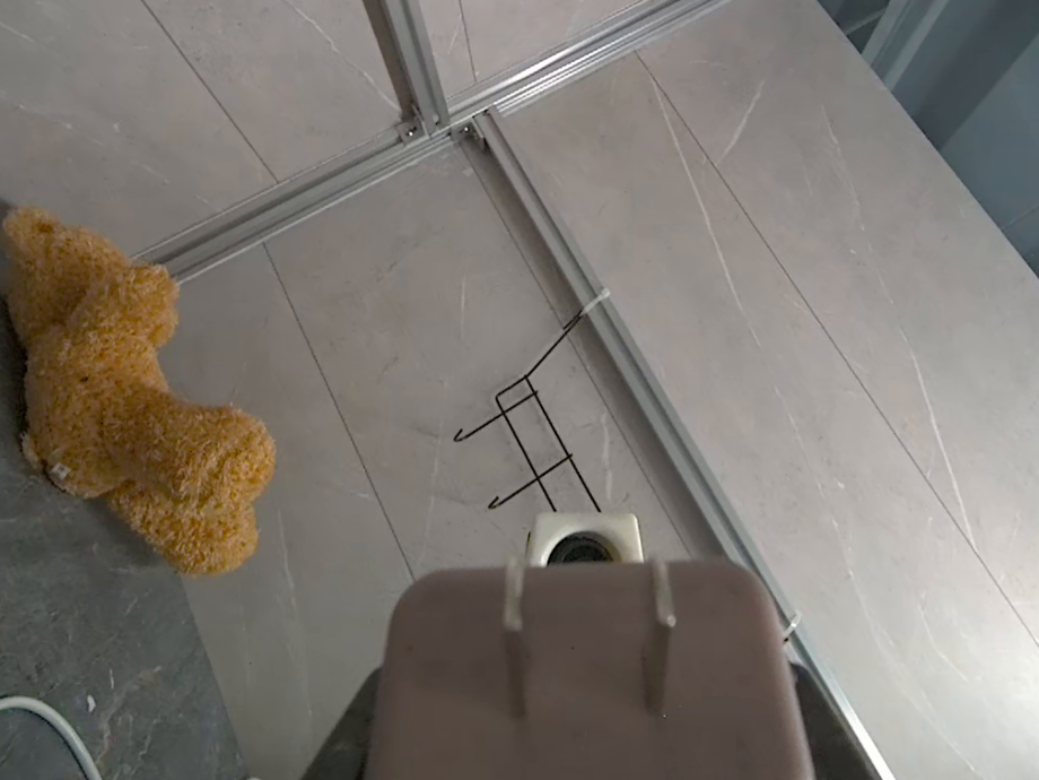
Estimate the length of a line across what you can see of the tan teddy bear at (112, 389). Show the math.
Actual size ≈ 31.5 cm
Opposite edges: (5, 217), (224, 569)
Size in the image = √((224 - 5)² + (569 - 217)²) = 415 px
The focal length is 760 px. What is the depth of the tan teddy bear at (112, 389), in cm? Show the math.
Depth = focal length × actual size / size in the image = 760 × 31.5 / 415 = 57.7 cm
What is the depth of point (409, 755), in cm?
6.7
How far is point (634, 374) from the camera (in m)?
0.793
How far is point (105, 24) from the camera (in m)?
0.591
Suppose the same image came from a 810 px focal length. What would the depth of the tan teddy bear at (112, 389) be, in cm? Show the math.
Depth = focal length × actual size / size in the image = 810 × 31.5 / 415 = 61.5 cm
